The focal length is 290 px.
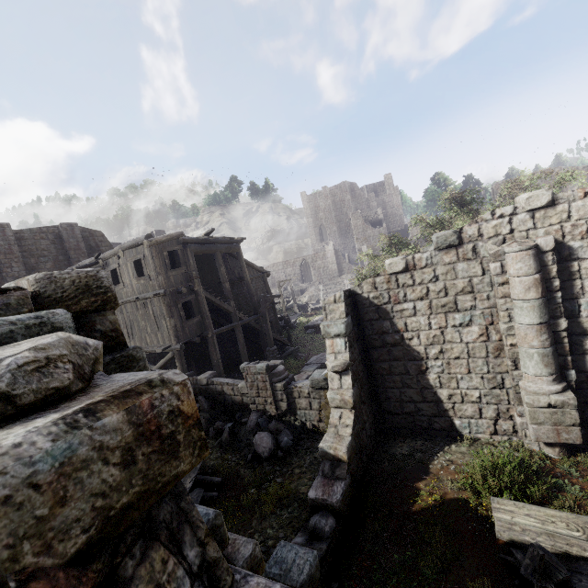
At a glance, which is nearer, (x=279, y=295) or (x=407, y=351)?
(x=407, y=351)

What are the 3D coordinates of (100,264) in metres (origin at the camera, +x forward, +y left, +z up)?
(17.09, 11.24, 1.74)

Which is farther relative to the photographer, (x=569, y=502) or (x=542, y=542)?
(x=569, y=502)

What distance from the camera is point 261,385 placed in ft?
39.8

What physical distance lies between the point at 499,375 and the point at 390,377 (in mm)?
3056

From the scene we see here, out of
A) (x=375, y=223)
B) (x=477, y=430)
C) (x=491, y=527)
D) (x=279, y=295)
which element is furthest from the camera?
(x=375, y=223)

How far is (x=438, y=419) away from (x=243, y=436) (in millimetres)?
7062

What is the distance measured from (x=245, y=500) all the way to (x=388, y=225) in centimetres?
6299

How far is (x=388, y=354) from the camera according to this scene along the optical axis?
9.75 m

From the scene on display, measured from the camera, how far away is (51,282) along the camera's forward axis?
275 centimetres

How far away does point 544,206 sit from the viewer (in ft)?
23.7

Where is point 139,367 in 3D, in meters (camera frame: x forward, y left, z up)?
(3.26, 1.72, -0.81)

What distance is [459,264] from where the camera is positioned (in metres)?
8.34

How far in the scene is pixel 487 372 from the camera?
8.50 metres

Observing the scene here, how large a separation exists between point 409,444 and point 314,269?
39.7 m

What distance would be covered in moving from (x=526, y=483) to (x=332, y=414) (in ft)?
15.8

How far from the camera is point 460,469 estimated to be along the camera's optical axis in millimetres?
7844

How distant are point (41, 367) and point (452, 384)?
10.1m

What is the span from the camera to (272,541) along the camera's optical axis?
6.94 metres

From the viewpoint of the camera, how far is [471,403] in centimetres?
884

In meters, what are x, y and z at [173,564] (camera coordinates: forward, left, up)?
(1.13, 0.47, -1.04)

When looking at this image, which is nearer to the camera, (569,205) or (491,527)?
(491,527)

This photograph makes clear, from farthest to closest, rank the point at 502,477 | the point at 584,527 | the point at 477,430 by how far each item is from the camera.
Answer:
the point at 477,430 > the point at 502,477 > the point at 584,527
